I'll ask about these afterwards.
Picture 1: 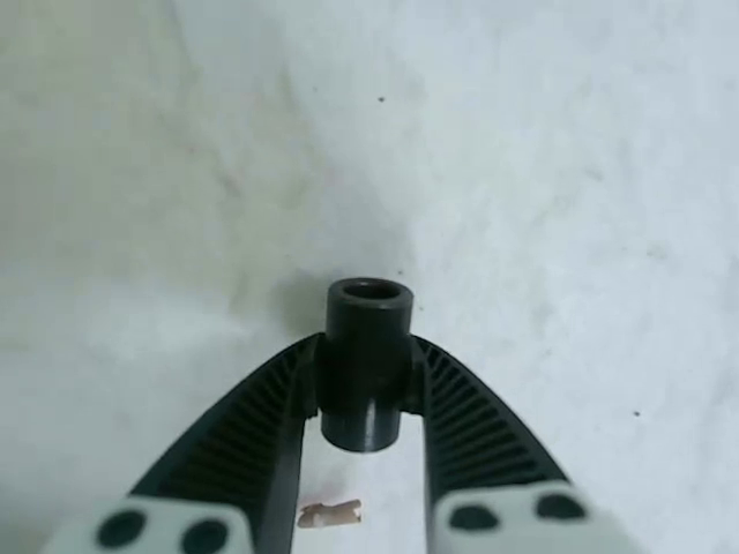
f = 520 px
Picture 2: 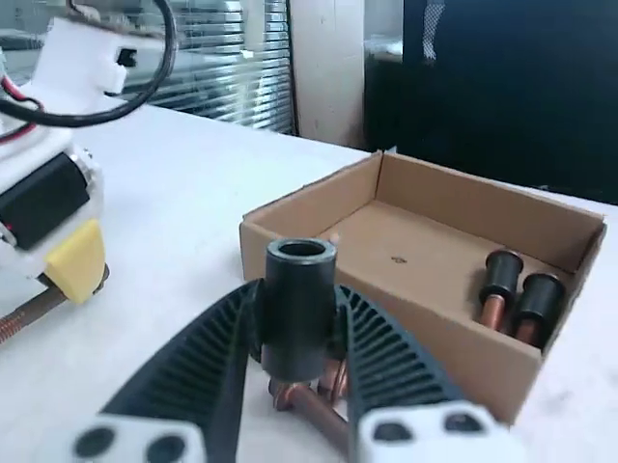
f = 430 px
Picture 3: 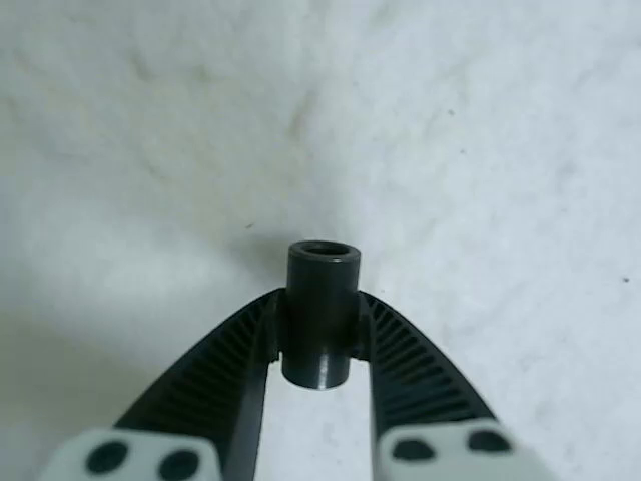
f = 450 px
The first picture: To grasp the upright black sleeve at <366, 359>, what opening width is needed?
1 inch
